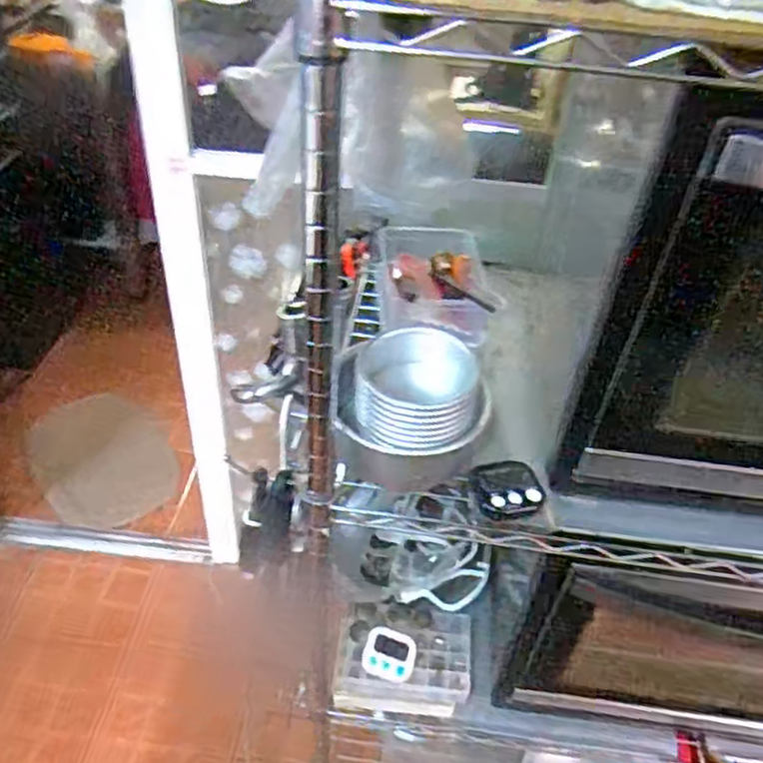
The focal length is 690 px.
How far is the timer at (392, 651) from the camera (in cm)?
90.6
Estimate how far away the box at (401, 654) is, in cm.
94.5
